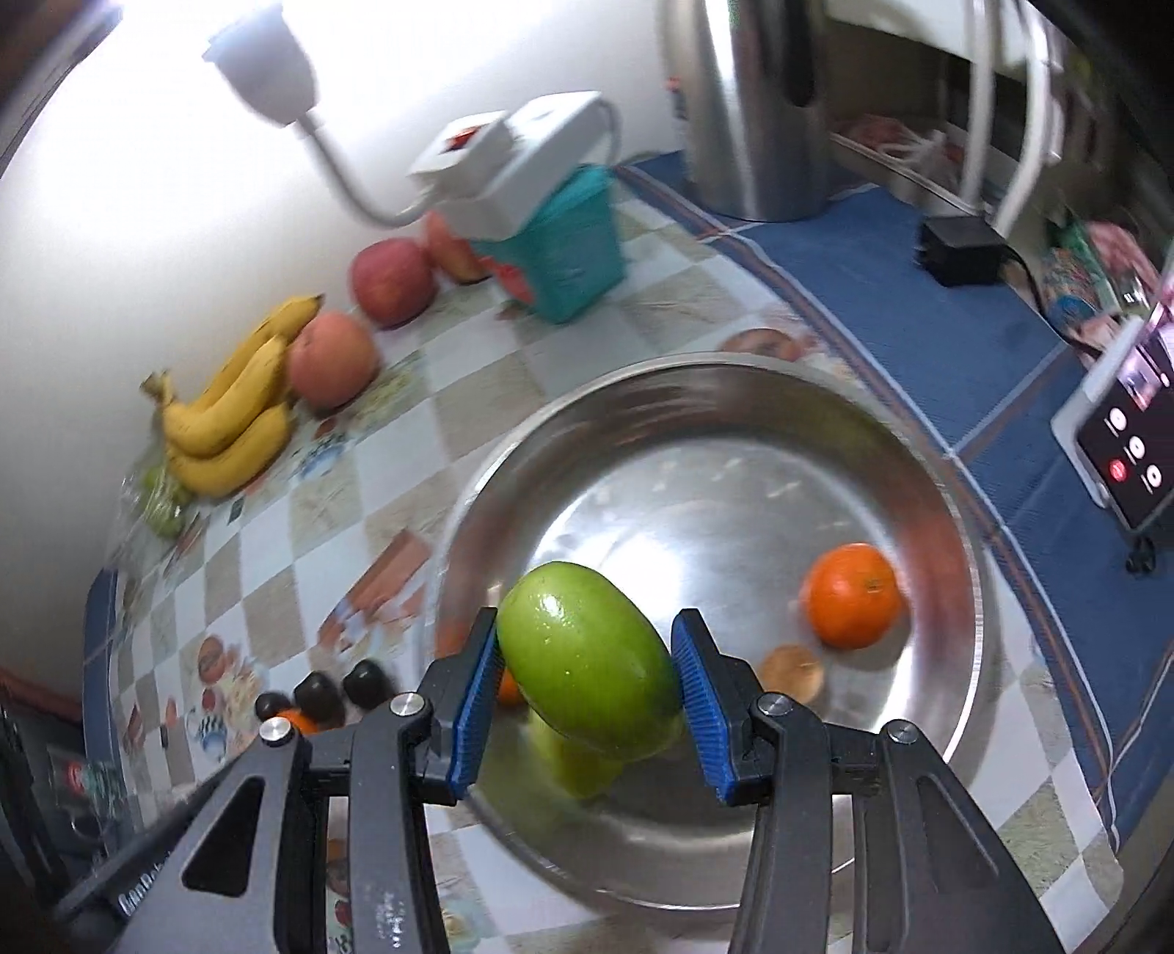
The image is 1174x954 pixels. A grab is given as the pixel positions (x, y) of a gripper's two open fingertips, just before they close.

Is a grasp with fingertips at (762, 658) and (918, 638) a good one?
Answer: No

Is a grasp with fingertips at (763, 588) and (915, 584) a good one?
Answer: Yes

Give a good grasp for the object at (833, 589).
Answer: [[803, 542], [881, 666]]

